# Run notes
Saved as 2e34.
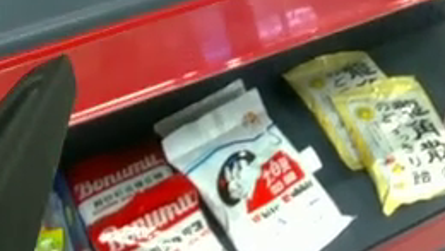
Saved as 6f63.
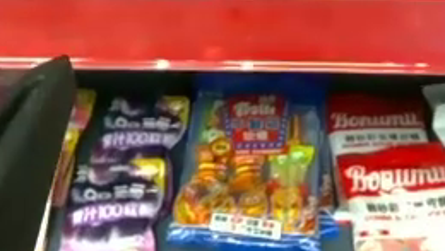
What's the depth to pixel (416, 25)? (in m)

0.245 m

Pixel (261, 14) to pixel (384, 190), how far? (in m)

0.397 m

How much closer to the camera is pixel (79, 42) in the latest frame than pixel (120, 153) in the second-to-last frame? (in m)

0.464 m

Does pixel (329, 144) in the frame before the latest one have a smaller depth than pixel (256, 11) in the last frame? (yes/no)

no

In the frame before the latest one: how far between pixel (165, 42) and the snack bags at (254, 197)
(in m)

0.391 m

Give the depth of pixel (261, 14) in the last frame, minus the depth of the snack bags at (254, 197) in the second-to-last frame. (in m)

-0.389 m

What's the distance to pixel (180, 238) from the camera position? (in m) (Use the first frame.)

0.614 m

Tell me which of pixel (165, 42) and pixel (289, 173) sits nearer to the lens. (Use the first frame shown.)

pixel (165, 42)

